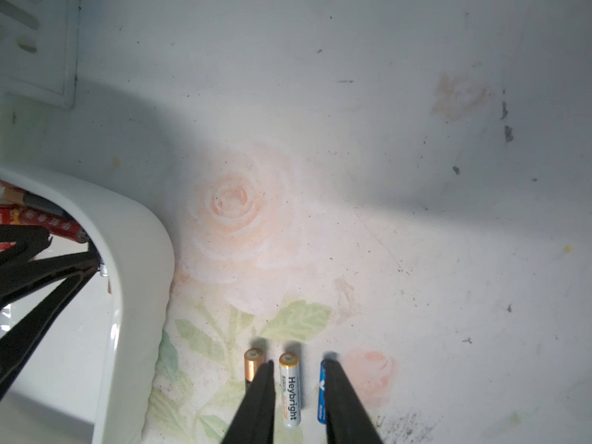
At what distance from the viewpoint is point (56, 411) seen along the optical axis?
214mm

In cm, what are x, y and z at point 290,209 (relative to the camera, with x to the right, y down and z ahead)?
(-0.4, -0.8, 17.0)

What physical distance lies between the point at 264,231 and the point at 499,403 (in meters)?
0.198

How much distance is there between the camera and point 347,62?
0.154 meters

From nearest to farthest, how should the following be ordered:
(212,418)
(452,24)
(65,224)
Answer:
1. (452,24)
2. (65,224)
3. (212,418)

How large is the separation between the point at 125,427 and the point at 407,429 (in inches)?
7.81

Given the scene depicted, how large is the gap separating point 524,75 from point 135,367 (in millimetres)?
281

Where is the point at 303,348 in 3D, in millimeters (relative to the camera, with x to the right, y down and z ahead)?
(5, 87, 182)

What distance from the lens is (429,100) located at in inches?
5.99

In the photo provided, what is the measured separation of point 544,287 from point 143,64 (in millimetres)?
294

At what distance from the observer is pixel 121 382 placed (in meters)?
0.135

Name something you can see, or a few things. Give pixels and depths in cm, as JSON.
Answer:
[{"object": "white battery", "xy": [290, 388], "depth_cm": 17.4}]

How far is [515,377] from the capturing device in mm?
169

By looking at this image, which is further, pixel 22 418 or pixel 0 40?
pixel 22 418

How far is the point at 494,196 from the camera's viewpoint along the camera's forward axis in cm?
15.5

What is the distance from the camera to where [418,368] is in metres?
0.176

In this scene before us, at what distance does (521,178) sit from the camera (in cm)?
15.3

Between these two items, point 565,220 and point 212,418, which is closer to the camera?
point 565,220
